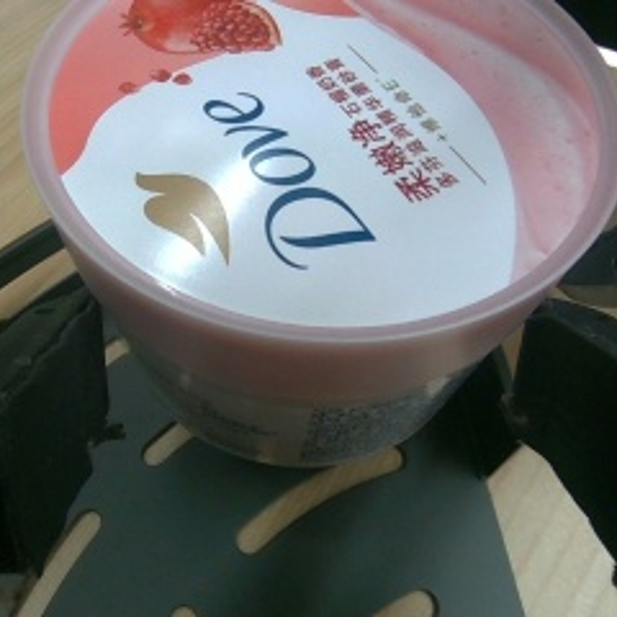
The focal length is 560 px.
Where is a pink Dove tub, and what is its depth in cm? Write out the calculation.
Location: (330, 168)
Edge pixels: (62, 232), (597, 232)
Size in the image = 597 − 62 = 535 px
Real size ≈ 6.4 cm
Depth = focal length × real size / size in the image = 560 × 6.4 / 535 = 6.7 cm
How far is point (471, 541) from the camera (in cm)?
15.8
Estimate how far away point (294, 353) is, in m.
0.06
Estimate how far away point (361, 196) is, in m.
0.07
